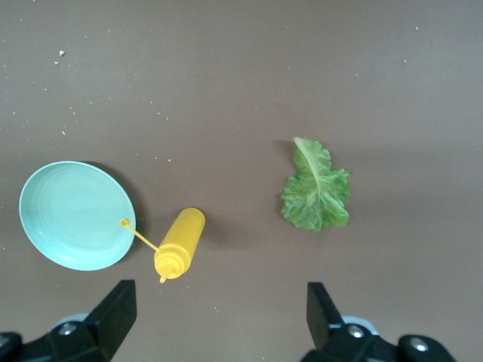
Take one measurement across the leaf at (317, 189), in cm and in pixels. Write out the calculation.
Real size ≈ 13.9 cm
Edge pixels: (311, 230), (325, 149)
Size in the image = √((325 − 311)² + (230 − 149)²) = 82 px
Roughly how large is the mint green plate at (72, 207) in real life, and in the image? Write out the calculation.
Real size ≈ 19.7 cm
Edge pixels: (19, 216), (134, 216)
Size in the image = 134 − 19 = 115 px
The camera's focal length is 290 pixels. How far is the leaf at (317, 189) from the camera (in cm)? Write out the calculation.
Distance = focal length × real size / size in the image = 290 × 13.9 / 82 = 49.2 cm
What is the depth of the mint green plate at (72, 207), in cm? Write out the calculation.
Distance = focal length × real size / size in the image = 290 × 19.7 / 115 = 49.7 cm
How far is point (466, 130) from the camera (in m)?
0.459
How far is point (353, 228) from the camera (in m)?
0.508
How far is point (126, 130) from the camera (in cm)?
47.4
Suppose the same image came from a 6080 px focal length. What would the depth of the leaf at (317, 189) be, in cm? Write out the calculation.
Distance = focal length × real size / size in the image = 6080 × 13.9 / 82 = 1030.6 cm
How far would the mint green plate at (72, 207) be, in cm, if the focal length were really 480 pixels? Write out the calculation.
Distance = focal length × real size / size in the image = 480 × 19.7 / 115 = 82.2 cm
